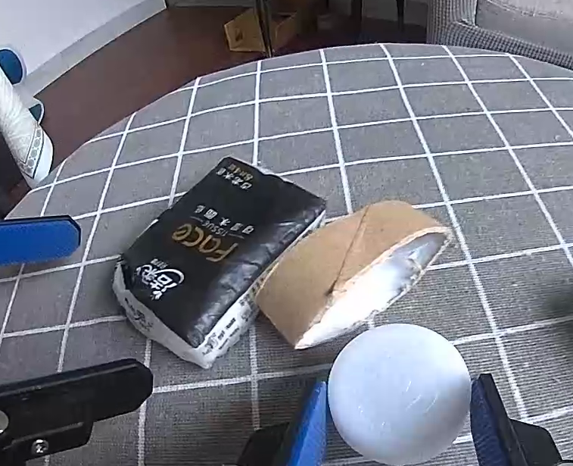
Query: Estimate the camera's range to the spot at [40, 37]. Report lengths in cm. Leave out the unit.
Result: 169.8
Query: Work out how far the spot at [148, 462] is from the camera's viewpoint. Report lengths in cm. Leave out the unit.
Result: 13.0
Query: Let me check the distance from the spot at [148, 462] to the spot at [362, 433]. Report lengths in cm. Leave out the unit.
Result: 7.1
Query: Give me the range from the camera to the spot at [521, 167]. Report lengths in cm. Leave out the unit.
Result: 19.0
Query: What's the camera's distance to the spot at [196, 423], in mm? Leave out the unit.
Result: 137
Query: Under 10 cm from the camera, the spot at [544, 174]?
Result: No
